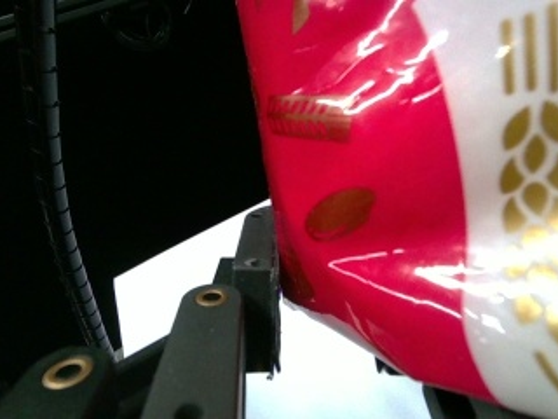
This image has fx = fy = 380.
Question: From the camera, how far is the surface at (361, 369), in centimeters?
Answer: 20.9cm.

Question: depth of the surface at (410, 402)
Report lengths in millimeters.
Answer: 189mm.

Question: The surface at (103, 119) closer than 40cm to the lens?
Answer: Nope.

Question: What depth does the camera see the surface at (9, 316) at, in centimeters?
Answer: 80.8cm.

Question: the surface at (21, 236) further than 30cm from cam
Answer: Yep.

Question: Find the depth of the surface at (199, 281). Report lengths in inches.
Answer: 13.3in.

